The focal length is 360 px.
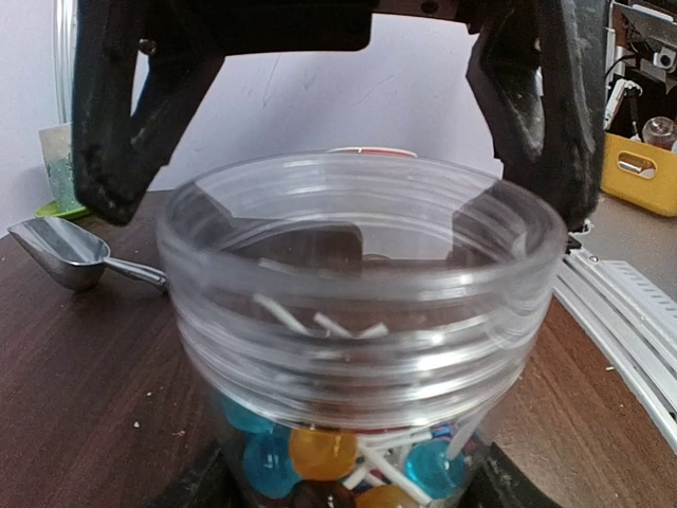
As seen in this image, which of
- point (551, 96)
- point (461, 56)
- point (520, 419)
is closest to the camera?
point (551, 96)

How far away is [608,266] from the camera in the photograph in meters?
0.302

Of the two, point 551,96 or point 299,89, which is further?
point 299,89

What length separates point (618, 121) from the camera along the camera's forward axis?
1.919ft

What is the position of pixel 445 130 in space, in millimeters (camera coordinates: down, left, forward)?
(-233, -172, 576)

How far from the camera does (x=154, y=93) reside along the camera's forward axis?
79 millimetres

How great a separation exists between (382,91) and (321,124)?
0.386 ft

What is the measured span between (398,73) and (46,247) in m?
0.547

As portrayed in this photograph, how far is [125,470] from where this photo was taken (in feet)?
0.390

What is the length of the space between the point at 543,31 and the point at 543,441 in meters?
0.166

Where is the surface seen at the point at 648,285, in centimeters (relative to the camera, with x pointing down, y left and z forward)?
(2.0, -29.8, 26.5)

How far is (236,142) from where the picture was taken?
22.70 inches

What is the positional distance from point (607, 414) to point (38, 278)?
47.3 centimetres

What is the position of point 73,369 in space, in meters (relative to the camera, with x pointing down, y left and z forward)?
(0.065, 0.169, 0.169)

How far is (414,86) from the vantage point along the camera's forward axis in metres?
0.541

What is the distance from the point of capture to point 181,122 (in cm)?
8.5

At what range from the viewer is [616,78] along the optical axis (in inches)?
20.71

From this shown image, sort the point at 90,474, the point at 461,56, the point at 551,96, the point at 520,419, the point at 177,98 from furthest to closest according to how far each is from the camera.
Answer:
the point at 461,56 > the point at 520,419 > the point at 90,474 > the point at 177,98 > the point at 551,96

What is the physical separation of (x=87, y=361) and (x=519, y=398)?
0.256m

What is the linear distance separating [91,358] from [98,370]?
16 mm

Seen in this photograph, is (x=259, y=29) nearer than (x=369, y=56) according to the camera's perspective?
Yes

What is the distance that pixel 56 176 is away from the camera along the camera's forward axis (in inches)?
15.78
